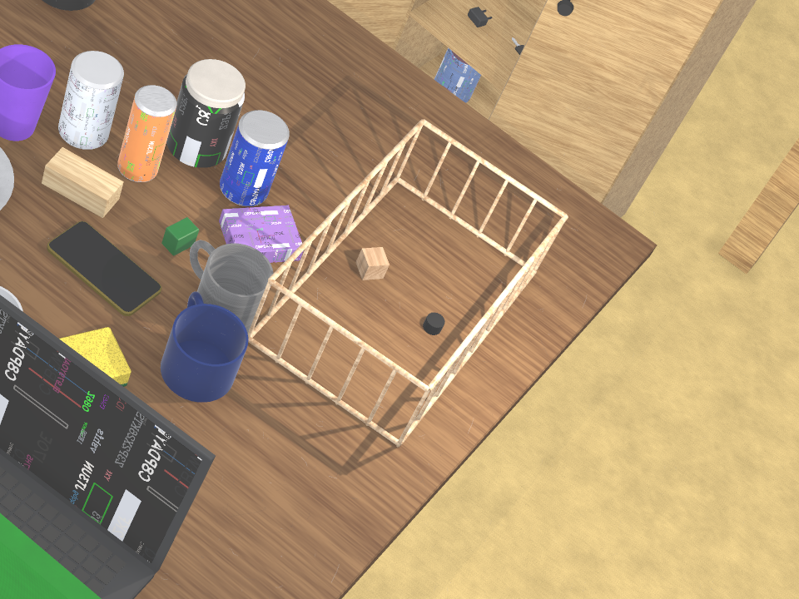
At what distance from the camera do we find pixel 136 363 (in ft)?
6.739

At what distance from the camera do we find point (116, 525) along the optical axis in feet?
6.146

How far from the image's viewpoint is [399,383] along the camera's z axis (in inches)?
84.78

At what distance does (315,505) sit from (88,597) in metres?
0.562

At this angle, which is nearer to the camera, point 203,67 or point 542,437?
point 203,67

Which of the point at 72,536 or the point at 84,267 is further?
the point at 84,267

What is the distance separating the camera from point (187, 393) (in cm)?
203.5

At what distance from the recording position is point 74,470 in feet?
6.116

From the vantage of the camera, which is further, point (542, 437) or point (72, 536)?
point (542, 437)

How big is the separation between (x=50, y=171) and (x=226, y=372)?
1.213ft

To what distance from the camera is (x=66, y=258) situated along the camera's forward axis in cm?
210.8

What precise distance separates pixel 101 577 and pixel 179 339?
0.340m

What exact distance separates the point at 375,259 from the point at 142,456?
0.532 meters

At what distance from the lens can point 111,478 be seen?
1842 millimetres

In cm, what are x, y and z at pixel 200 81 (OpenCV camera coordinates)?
(-25.3, -27.8, 218.6)

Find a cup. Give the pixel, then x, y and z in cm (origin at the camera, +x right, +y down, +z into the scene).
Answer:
[22,89], at (-46.5, -25.9, 212.1)

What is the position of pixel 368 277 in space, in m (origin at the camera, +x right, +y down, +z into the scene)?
(-0.041, -0.029, 2.238)

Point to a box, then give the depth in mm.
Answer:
[262, 230], 2205 mm

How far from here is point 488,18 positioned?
3250 mm
